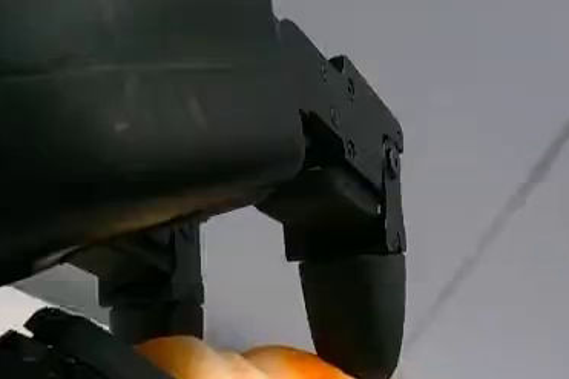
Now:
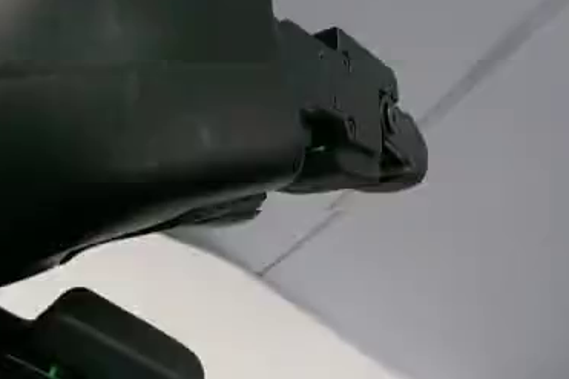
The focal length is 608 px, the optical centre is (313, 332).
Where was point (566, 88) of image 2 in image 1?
out of view
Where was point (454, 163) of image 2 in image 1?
[526, 228]
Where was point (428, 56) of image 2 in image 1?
[469, 131]
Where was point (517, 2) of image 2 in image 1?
[540, 58]
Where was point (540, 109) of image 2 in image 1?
out of view
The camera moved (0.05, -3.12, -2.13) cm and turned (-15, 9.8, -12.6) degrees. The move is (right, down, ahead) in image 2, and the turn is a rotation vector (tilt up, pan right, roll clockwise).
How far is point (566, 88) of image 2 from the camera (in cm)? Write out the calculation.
In image 1: out of view, so can't triangulate
Depth: about 37.3 cm
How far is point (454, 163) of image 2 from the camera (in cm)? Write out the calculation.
In image 1: (526, 228)
Lens distortion: small
Corrected for the turn = (526, 228) rotated by (15, -9.8, 12.6) degrees = (461, 104)
Disparity in y = 104 - 163 = -59 px
Pixels from centre = 104 - 332 = -228 px
Depth = (focal length * move down - pixels from centre * move ahead) / disparity = (608 * (-3.12) - (-228) * (-2.13)) / (-59) = (-1896.96 - 485.64) / (-59) = -2382.6 / (-59) = 40.4 cm
